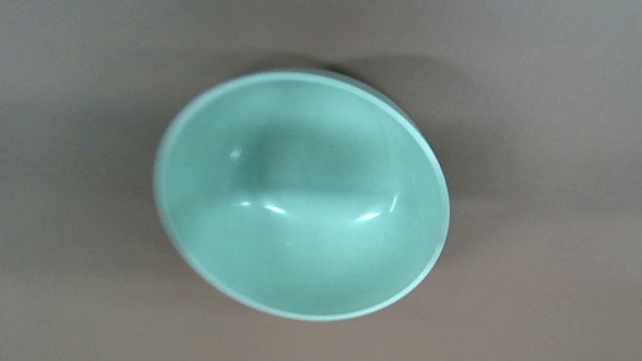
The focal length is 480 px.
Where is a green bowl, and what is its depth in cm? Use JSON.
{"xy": [301, 192], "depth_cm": 28.2}
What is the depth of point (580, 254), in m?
0.303
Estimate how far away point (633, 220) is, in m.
0.287
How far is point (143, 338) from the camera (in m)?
0.365
